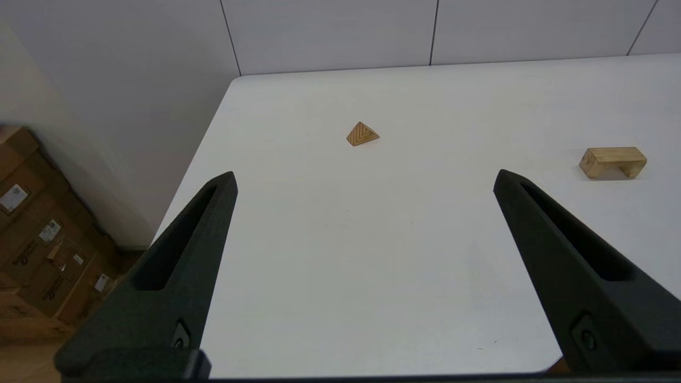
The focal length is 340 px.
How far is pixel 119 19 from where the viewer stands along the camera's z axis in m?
0.647

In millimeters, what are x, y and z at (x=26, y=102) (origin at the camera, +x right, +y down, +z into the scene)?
(-771, -227, 823)

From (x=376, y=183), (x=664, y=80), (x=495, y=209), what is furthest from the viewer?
(x=664, y=80)

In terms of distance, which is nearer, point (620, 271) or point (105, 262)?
point (620, 271)

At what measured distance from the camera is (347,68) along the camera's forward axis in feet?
2.334

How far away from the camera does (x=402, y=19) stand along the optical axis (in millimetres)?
646

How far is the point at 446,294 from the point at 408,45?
523mm

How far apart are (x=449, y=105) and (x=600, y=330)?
571mm

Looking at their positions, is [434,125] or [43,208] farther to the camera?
[43,208]

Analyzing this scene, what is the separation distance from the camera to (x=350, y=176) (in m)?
0.474

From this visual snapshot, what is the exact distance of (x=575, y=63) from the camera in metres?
0.691

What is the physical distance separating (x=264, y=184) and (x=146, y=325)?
414mm

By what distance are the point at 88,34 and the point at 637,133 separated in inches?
38.84

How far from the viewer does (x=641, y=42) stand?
2.237 feet

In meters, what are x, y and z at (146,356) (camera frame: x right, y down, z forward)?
(-0.034, 0.027, 0.058)

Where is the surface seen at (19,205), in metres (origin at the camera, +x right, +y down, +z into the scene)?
(-0.833, 0.024, 0.869)

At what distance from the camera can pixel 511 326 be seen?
0.317m

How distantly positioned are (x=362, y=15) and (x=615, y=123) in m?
0.467

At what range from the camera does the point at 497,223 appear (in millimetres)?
404

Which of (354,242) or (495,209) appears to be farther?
(495,209)

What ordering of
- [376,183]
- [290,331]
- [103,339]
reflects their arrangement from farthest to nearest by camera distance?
[376,183]
[290,331]
[103,339]

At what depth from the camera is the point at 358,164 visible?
0.492 m

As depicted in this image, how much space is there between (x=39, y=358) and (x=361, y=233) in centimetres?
125.1
